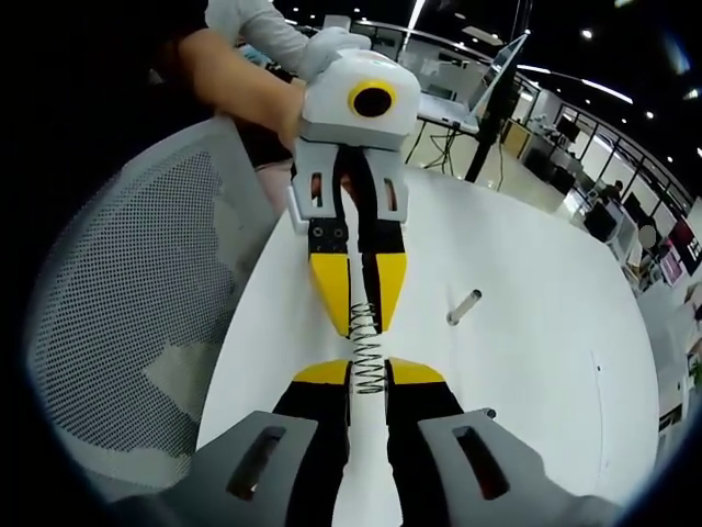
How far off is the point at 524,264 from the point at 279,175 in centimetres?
77.3

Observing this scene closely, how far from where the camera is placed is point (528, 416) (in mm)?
174

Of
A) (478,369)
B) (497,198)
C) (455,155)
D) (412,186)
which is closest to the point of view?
(478,369)

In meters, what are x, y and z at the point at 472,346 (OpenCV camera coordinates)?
(0.129, 0.102, 0.236)

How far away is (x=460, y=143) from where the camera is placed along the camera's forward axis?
348.0 centimetres

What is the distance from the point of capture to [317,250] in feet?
0.435

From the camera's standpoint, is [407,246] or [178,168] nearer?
[178,168]

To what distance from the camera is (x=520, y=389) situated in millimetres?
200

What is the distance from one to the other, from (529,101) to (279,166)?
20.210 ft

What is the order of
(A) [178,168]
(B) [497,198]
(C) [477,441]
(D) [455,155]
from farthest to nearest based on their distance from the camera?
(D) [455,155] > (B) [497,198] > (A) [178,168] > (C) [477,441]

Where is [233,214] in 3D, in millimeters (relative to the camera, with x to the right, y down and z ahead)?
(-156, -54, 249)

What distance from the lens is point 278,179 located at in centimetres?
72.8

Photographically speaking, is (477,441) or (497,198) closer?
(477,441)

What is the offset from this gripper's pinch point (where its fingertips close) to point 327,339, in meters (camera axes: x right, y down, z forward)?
(-0.037, 0.018, 0.094)

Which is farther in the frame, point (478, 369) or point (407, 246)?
point (407, 246)

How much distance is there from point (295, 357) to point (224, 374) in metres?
0.075

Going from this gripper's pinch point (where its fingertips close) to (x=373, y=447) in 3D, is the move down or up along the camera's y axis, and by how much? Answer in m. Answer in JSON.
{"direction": "down", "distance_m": 0.103}

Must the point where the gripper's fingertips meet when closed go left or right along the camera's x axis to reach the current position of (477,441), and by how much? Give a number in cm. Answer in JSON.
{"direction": "right", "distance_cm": 2.7}

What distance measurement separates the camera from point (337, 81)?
3.73 inches

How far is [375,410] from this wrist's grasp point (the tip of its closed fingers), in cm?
9.3

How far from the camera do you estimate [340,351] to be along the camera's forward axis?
213 mm

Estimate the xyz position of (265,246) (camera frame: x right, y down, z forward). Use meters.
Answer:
(-0.124, -0.016, 0.285)

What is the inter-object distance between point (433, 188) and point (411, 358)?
364 millimetres

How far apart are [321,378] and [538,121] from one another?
19.742 feet

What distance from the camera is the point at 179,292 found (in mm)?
180

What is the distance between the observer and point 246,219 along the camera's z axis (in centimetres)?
27.0

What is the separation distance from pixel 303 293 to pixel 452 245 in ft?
0.781
